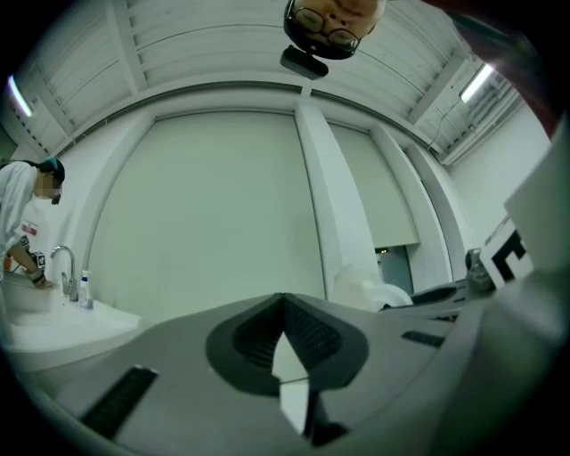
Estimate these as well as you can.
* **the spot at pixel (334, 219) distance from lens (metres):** 0.622
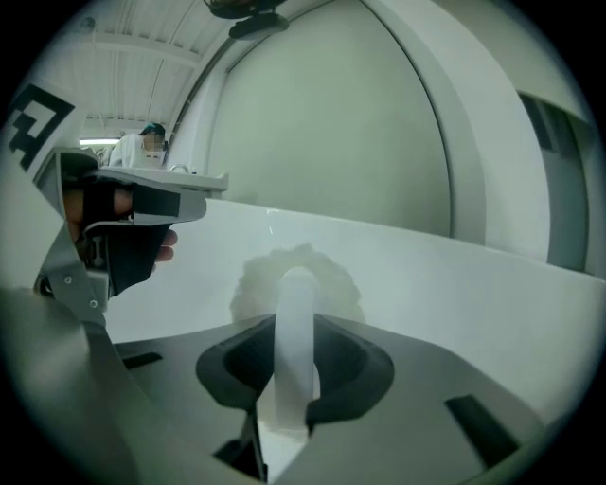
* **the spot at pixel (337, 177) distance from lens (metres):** 0.474
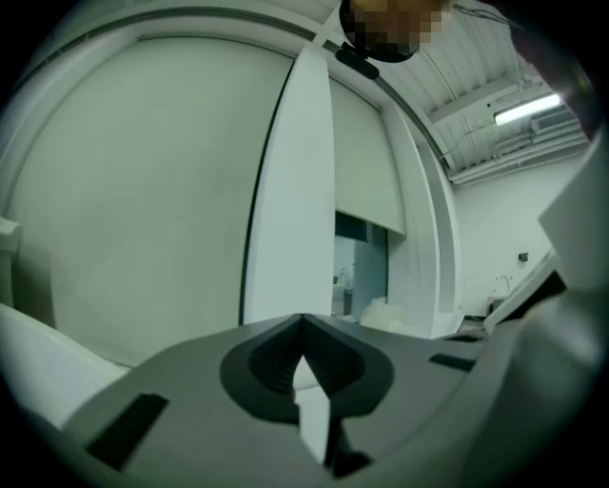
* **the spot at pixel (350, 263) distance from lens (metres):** 4.453
